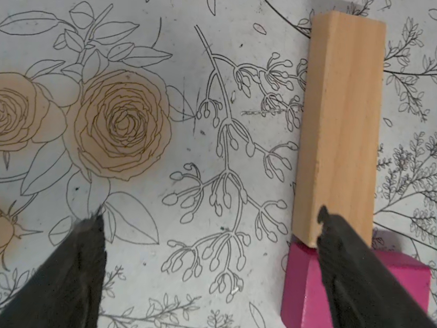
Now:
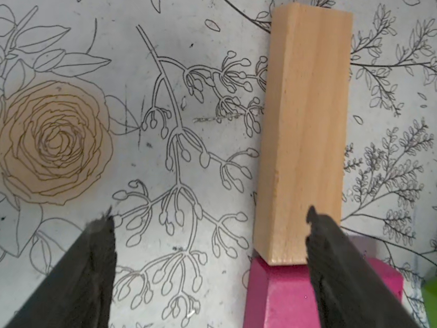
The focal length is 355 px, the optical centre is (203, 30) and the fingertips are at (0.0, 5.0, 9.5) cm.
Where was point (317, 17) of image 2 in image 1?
[355, 25]
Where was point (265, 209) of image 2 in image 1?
[305, 198]
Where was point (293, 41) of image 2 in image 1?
[333, 45]
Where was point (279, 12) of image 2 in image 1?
[319, 19]
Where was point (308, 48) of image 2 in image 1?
[346, 52]
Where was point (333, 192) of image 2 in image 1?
[367, 187]
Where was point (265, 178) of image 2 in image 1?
[304, 170]
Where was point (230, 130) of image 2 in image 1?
[273, 124]
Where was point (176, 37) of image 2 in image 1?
[228, 37]
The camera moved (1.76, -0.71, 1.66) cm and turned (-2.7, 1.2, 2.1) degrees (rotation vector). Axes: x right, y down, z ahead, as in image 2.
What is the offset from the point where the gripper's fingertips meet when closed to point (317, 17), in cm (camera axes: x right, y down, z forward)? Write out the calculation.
In image 1: (355, 25)
Lens distortion: small
Corrected for the turn = (355, 25) rotated by (2.7, -1.2, -2.1) degrees = (346, 3)
Shift in x = 346 − 317 = 29 px
Pixels from centre = 346 − 203 = 143 px
Depth = (focal length × move right − pixels from centre × move ahead) / shift = (355 × 1.76 − 143 × 1.66) / 29 = (624.8 − 237.38) / 29 = 387.42 / 29 = 13.4 cm
Right of the camera = (x − centre x) × depth / focal length = (317 − 203) × 13.4 / 355 = 4.3 cm
Down from the camera = (y − centre y) × depth / focal length = (17 − 30) × 13.4 / 355 = -0.5 cm
Offset = (right, down, depth) − fingertips = (4.3, -0.5, 13.4) − (0.0, 5.0, 9.5) = (4.3, -5.5, 3.9) cm
Is that point where the fingertips would close? no
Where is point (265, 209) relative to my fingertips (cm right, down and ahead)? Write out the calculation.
In image 1: (305, 198)
Lens distortion: small
Corrected for the turn = (305, 198) rotated by (2.7, -1.2, -2.1) degrees = (301, 173)
Shift in x = 301 − 265 = 36 px
Pixels from centre = 301 − 203 = 98 px
Depth = (focal length × move right − pixels from centre × move ahead) / shift = (355 × 1.76 − 98 × 1.66) / 36 = (624.8 − 162.68) / 36 = 462.12 / 36 = 12.8 cm
Right of the camera ≈ 2.3 cm
Down from the camera ≈ 6.1 cm
Offset = (right, down, depth) − fingertips = (2.3, 6.1, 12.8) − (0.0, 5.0, 9.5) = (2.3, 1.1, 3.3) cm
Is that point where the fingertips would close? no
